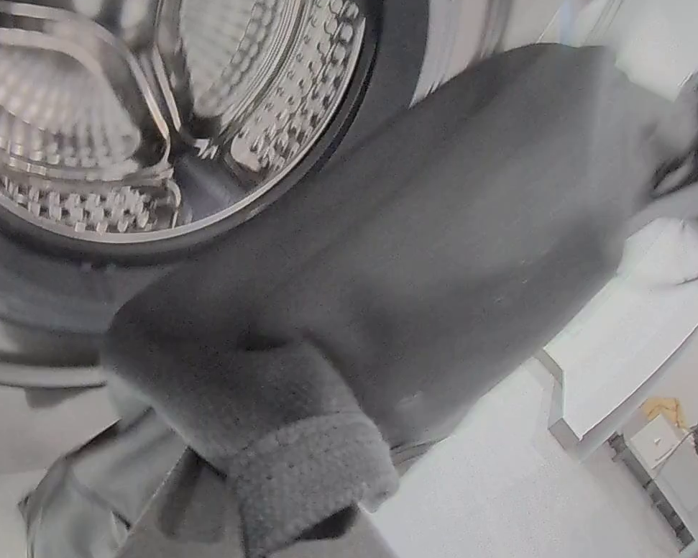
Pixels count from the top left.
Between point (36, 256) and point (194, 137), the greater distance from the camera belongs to point (194, 137).
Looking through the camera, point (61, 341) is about 8 inches away.
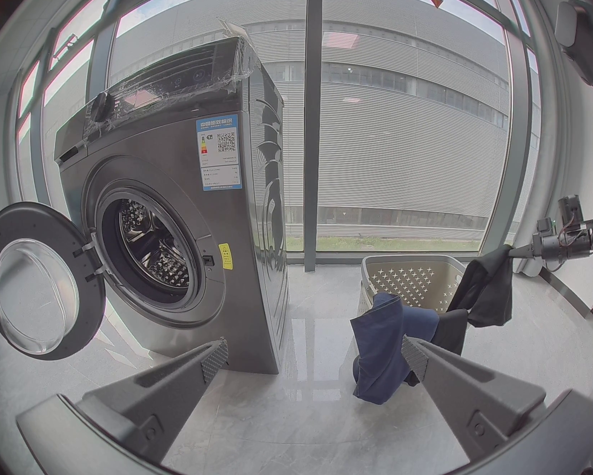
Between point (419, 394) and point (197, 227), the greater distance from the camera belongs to point (419, 394).
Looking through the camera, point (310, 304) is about 34 inches away.
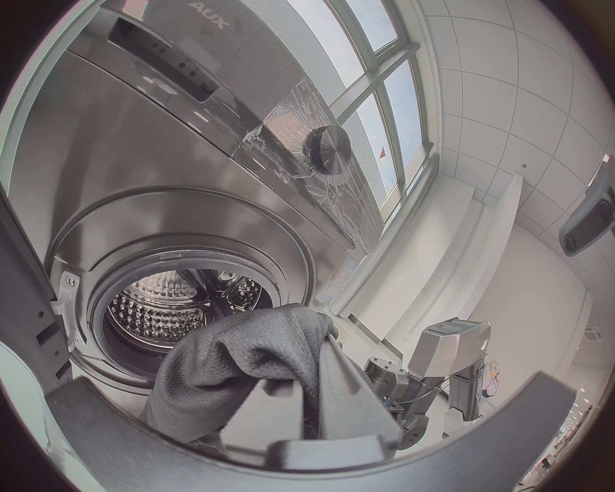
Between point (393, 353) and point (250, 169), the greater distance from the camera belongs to point (393, 353).
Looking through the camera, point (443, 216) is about 79 inches away.
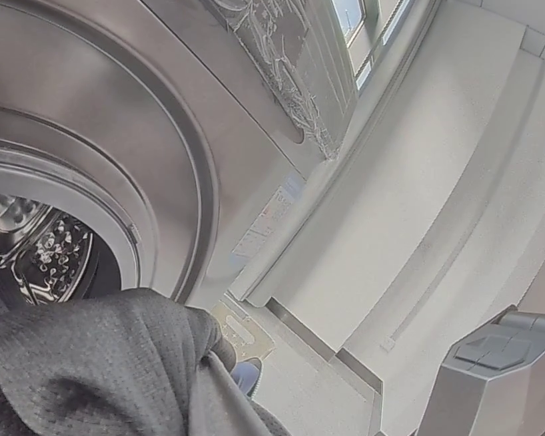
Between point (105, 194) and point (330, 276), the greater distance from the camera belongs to point (330, 276).
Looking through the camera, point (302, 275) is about 96 inches away.
